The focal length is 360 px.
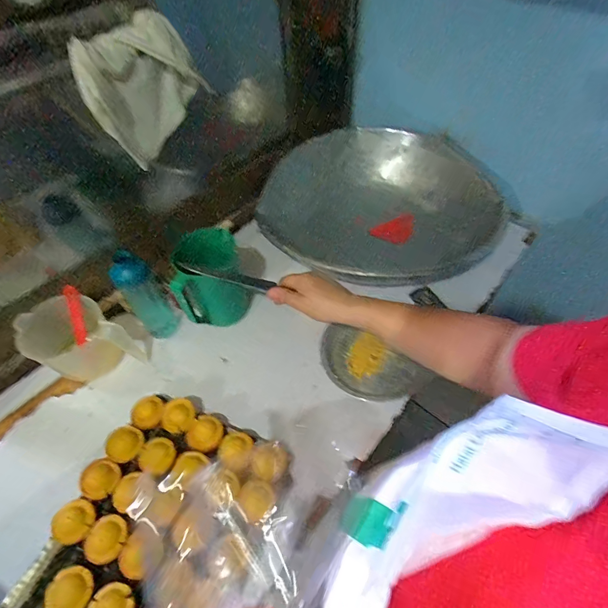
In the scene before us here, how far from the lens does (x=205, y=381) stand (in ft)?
2.497

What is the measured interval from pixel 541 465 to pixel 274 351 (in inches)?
25.82

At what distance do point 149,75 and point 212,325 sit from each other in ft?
1.607

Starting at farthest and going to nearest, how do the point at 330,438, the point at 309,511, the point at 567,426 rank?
the point at 330,438
the point at 309,511
the point at 567,426

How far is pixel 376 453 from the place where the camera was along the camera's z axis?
68.9cm

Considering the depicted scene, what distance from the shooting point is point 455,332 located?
0.465 metres

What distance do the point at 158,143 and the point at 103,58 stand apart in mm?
158

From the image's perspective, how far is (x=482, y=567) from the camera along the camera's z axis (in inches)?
8.02

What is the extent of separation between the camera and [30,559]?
1.950 feet

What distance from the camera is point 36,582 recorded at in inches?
22.39

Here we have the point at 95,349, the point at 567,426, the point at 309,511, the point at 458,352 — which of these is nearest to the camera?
the point at 567,426

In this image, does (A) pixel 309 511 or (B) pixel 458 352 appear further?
(A) pixel 309 511

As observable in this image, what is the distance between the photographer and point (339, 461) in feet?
2.216

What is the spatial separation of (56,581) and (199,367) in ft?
1.318

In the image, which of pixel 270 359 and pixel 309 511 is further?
pixel 270 359

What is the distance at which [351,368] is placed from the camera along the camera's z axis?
769mm

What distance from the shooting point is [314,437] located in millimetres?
701

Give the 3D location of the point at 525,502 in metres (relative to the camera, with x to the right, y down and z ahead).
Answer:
(0.131, 0.118, 0.212)

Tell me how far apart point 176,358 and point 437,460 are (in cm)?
64.8

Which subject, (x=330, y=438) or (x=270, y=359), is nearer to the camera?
(x=330, y=438)

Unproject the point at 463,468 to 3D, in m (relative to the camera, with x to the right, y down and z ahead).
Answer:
(0.112, 0.116, 0.252)

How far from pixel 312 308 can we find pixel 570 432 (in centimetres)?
35.9

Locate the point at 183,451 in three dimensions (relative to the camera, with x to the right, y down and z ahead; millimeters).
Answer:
(-223, 274, 662)
